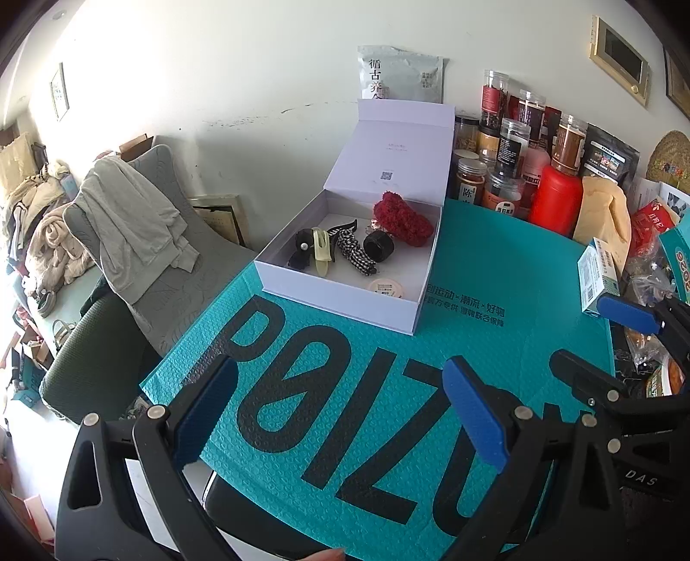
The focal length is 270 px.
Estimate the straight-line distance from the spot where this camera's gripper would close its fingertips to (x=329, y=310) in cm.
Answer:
22.9

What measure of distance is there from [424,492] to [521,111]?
64.1 centimetres

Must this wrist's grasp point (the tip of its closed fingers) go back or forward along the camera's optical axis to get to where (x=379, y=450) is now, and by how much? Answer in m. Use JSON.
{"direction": "forward", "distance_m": 0.093}

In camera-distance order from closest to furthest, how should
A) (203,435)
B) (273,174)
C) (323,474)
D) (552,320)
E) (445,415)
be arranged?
(203,435)
(323,474)
(445,415)
(552,320)
(273,174)

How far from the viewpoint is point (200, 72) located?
57.4 centimetres

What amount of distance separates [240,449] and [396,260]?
0.346 meters

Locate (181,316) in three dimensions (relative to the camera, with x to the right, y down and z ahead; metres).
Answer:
(-0.492, 0.122, 0.713)

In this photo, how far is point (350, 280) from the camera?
0.397 meters

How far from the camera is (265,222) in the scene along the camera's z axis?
0.945 metres

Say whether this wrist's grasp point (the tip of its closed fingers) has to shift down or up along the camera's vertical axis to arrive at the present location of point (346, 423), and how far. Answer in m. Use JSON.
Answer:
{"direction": "down", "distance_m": 0.118}

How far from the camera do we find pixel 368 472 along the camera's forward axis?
0.207 m

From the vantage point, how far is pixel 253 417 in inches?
10.10

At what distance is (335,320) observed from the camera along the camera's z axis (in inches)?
13.71

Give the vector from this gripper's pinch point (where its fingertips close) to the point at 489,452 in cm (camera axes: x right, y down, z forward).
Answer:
(4.6, 1.9, -7.1)

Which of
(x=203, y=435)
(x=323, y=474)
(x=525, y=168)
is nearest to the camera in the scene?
(x=203, y=435)

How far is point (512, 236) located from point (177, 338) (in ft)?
2.904

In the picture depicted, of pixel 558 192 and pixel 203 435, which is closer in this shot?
pixel 203 435

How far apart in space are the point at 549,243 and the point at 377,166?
377 millimetres

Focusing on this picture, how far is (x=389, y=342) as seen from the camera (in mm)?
318

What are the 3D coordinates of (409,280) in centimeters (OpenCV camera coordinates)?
(10.3, 0.5, 38.7)

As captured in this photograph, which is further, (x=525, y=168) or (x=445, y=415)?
(x=525, y=168)

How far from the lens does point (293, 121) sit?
0.656m

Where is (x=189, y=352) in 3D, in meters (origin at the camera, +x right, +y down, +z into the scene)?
(-0.218, 0.108, 0.329)

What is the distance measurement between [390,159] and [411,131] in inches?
4.17

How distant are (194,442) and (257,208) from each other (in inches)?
36.88

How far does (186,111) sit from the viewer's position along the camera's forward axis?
2.252 feet

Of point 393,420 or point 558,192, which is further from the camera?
point 558,192
